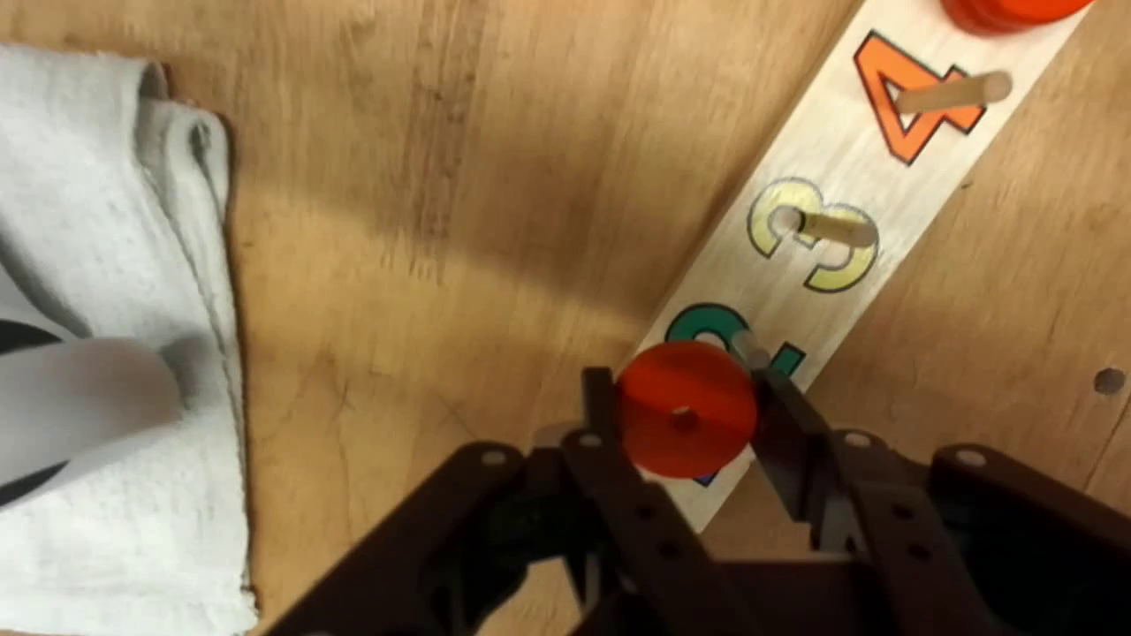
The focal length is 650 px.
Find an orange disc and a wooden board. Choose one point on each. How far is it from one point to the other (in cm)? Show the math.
Orange disc: pixel (689, 407), depth ≈ 16.1 cm
Wooden board: pixel (861, 164), depth ≈ 19.2 cm
Offset in the image plane ≈ 8.8 cm
Depth offset = 19.2 − 16.1 = 3.1 cm
Total distance = √(offset in the image plane² + depth offset²) = √(8.8² + 3.1²) = 9.3 cm
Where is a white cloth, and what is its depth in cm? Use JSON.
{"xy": [124, 546], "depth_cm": 23.9}
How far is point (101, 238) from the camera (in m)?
0.202
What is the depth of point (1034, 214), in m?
0.203
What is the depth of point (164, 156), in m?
0.199
